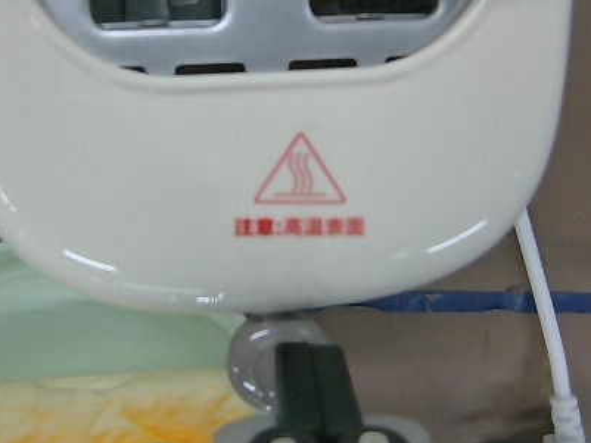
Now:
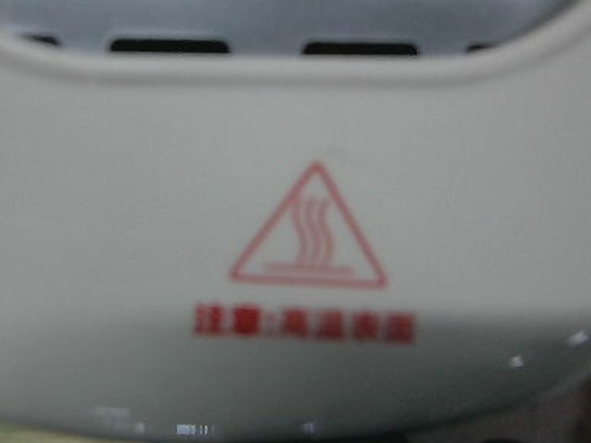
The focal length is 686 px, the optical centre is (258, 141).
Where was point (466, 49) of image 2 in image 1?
[385, 60]
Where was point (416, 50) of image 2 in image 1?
[356, 62]
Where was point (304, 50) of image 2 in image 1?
[289, 66]
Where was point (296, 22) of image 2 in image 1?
[284, 50]
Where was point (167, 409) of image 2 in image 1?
[220, 284]
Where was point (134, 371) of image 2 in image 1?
[200, 261]
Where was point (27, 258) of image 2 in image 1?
[135, 196]
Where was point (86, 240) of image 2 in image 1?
[169, 184]
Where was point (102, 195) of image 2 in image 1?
[177, 157]
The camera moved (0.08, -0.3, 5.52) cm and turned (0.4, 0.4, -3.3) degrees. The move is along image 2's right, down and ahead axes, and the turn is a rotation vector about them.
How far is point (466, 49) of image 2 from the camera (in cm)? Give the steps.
Match in image 1: (385, 60)
Lens distortion: small
Without the rotation = (385, 60) rotated by (-0.4, -0.4, 3.3) degrees = (384, 72)
Shift in x = 384 - 466 = -82 px
Pixels from centre = 384 - 258 = 126 px
Depth = (focal length × move right - pixels from centre × move ahead) / shift = (686 × 0.08 - 126 × 5.52) / (-82) = (54.88 - 695.52) / (-82) = -640.64 / (-82) = 7.8 cm
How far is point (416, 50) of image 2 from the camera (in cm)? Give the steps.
Match in image 1: (356, 62)
Lens distortion: small
Without the rotation = (356, 62) rotated by (-0.4, -0.4, 3.3) degrees = (355, 73)
Shift in x = 355 - 416 = -61 px
Pixels from centre = 355 - 258 = 97 px
Depth = (focal length × move right - pixels from centre × move ahead) / shift = (686 × 0.08 - 97 × 5.52) / (-61) = (54.88 - 535.44) / (-61) = -480.56 / (-61) = 7.9 cm
